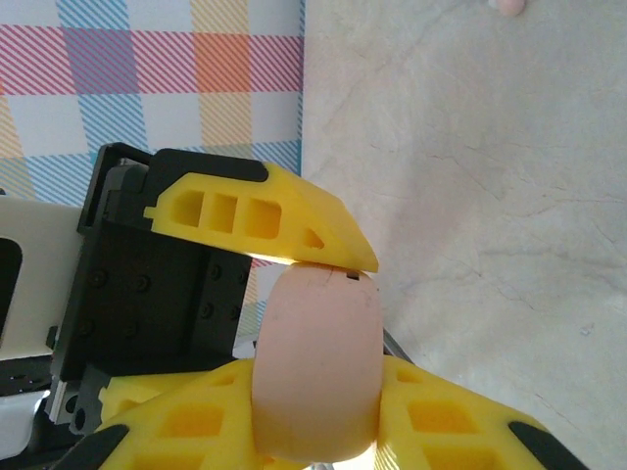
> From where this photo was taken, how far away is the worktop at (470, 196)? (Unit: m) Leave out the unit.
0.317
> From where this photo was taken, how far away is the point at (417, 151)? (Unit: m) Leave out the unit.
0.373
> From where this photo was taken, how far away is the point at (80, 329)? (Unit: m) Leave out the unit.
0.121
